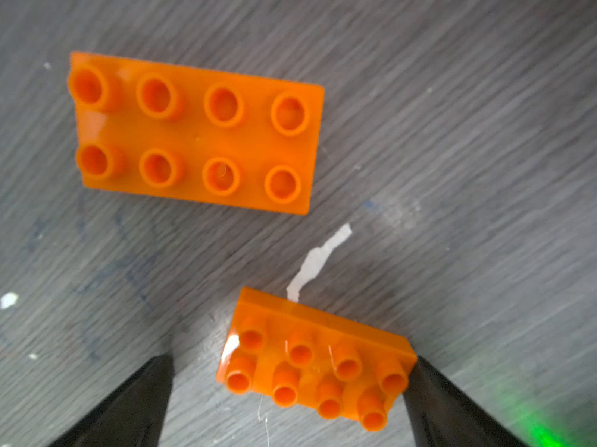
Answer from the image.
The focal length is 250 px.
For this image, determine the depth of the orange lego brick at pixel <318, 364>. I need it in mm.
83 mm
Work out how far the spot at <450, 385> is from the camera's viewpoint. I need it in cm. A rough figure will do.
8 cm
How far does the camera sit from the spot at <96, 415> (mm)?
64 mm
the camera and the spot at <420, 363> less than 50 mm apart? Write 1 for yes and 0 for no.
0
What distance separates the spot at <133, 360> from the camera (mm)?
93 mm
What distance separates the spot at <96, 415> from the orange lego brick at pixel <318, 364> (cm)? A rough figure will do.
6 cm
